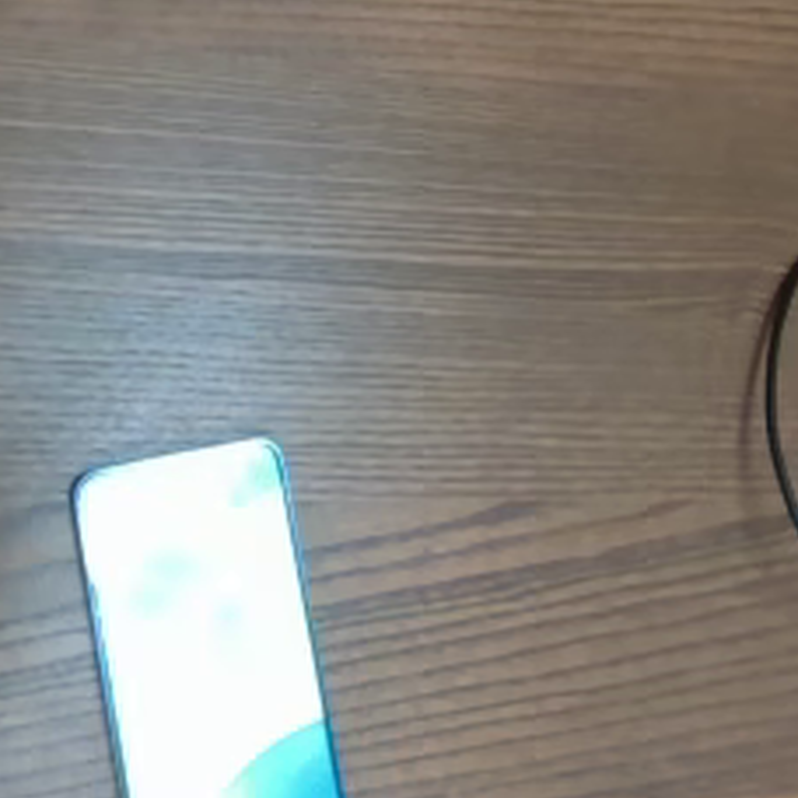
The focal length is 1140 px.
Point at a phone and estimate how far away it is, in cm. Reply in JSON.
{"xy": [229, 771], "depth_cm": 38.8}
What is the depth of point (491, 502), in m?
0.450
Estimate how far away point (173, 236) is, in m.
0.429
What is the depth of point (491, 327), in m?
0.465
